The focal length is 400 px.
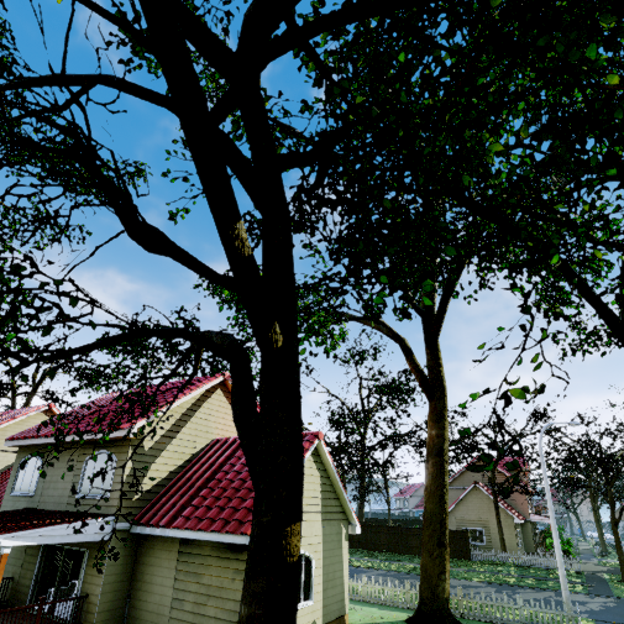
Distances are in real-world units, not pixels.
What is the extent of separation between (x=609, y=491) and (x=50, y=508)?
34180 mm

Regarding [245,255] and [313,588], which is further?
[313,588]

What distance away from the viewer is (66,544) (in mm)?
13183

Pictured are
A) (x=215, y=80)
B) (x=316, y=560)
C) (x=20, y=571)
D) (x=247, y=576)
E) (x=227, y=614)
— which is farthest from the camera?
(x=215, y=80)

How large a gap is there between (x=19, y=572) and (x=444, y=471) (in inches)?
673

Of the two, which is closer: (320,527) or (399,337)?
(320,527)

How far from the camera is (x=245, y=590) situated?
2590mm

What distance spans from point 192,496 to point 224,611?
377 cm

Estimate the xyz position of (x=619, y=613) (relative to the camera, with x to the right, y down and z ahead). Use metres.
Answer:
(14.63, 14.36, 17.59)

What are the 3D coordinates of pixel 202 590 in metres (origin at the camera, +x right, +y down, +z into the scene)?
(-3.23, 8.18, 10.95)

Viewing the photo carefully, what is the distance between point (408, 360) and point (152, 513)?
12967mm

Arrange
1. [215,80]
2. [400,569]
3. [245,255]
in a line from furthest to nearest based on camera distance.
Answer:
[400,569], [215,80], [245,255]

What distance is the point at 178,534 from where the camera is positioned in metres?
11.6

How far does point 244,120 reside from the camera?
4.40 metres

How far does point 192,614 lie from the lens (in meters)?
10.8

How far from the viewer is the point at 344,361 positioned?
42054 millimetres

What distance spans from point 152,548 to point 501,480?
39.2 meters

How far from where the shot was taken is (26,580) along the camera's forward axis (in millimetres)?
13535

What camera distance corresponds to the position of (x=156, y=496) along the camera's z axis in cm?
1387

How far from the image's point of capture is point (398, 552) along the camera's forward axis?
34.8 m

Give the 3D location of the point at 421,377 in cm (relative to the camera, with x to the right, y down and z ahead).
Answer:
(532, 324, 1891)

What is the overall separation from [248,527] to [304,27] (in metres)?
11.2

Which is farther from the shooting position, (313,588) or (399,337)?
(399,337)
